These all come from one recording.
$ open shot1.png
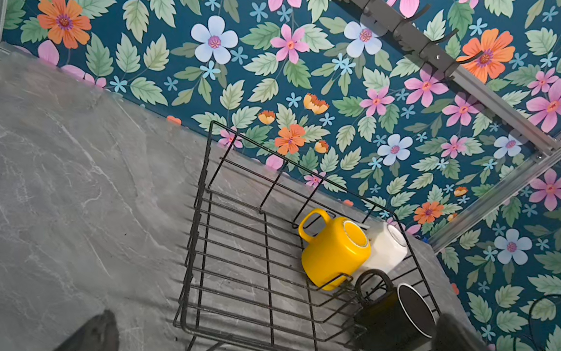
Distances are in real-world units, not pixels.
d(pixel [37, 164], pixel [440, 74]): 75.7 cm
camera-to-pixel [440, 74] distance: 69.9 cm
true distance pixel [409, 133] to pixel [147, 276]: 64.7 cm
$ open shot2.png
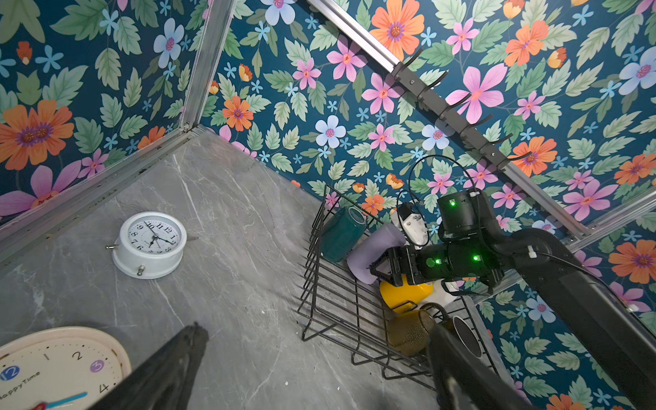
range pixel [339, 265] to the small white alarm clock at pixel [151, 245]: 39.1 cm
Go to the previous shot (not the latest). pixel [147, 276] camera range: 43.1 cm
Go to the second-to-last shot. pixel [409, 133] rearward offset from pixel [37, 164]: 35.3 cm
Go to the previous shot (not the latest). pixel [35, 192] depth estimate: 41.5 cm
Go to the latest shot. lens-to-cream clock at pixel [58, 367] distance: 19.9 cm
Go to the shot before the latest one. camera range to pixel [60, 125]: 50.2 cm
